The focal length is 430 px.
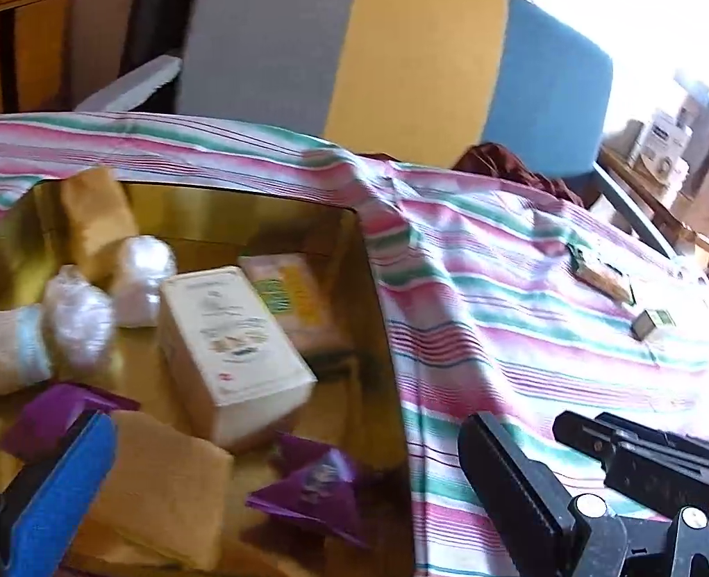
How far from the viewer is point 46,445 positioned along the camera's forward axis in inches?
5.85

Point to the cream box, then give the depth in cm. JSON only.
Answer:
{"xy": [234, 351], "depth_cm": 20.2}

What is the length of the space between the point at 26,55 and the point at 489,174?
1.187 meters

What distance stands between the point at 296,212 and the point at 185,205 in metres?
0.091

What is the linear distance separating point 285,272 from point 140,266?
102 mm

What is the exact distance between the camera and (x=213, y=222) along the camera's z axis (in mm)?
333

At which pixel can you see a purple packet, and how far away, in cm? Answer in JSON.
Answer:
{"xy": [49, 416], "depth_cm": 15.7}

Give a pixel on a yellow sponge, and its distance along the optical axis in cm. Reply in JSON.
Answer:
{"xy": [163, 487], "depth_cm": 14.9}

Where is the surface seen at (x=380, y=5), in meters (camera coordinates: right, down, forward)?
(0.087, -0.652, 0.836)

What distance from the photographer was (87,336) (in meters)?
0.199

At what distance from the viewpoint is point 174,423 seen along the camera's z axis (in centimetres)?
21.8

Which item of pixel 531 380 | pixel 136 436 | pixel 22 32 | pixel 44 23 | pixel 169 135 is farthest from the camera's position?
pixel 44 23

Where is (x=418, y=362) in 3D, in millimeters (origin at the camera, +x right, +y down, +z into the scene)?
(47, 53, 302)

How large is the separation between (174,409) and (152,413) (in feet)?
0.044

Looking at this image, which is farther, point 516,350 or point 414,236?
point 414,236

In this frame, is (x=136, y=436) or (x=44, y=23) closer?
(x=136, y=436)

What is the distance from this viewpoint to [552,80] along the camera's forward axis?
3.046ft

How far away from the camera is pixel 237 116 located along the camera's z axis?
93.8 cm

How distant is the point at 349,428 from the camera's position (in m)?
0.248

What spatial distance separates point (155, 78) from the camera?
747 millimetres
